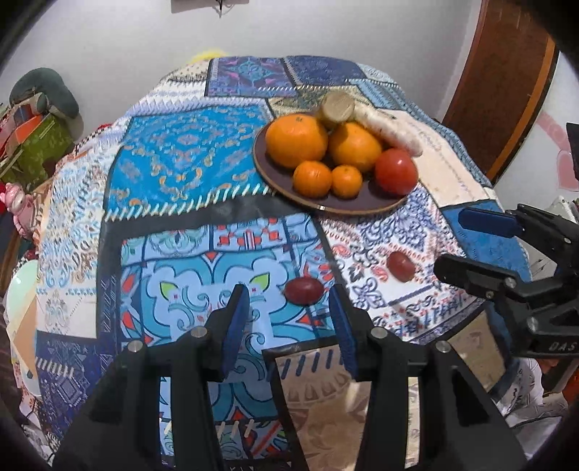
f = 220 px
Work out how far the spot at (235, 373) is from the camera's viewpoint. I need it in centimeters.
12.4
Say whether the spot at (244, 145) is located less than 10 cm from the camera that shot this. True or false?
False
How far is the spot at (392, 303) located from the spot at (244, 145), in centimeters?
23.5
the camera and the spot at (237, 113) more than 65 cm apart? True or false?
False
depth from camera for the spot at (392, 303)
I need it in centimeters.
16.2
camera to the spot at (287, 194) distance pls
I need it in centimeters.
20.4
